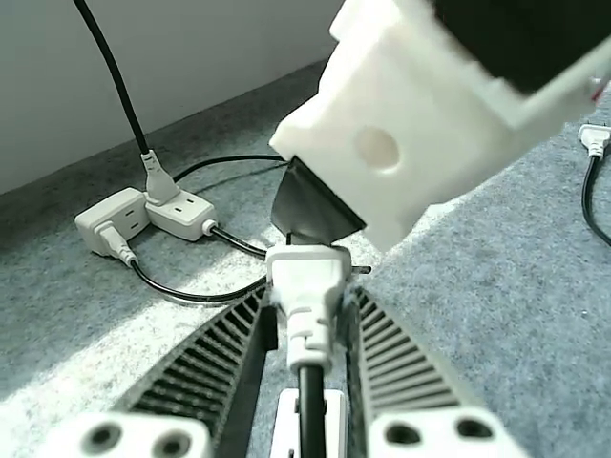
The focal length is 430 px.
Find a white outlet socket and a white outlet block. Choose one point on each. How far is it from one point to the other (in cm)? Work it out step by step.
White outlet socket: pixel (121, 209), depth ≈ 32.7 cm
White outlet block: pixel (181, 217), depth ≈ 33.0 cm
Gap across the image ≈ 4.5 cm
Depth gap = 33.0 - 32.7 = 0.3 cm
Distance = √(gap across the image² + depth gap²) = √(4.5² + 0.3²) = 4.5 cm
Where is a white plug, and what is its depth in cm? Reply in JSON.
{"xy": [595, 137], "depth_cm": 40.0}
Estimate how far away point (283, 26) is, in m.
0.521
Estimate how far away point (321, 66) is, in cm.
60.0
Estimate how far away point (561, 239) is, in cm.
30.7
